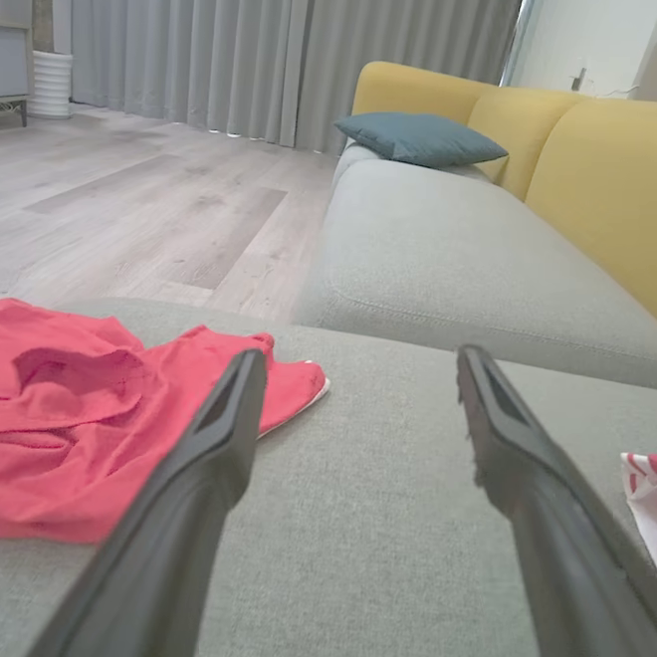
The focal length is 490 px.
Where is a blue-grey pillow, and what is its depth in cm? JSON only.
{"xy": [426, 140], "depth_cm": 163.6}
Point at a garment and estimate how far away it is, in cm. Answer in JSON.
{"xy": [11, 411], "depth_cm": 24.9}
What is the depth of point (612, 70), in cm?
181.8
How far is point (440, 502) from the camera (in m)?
0.282
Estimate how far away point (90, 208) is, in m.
1.662
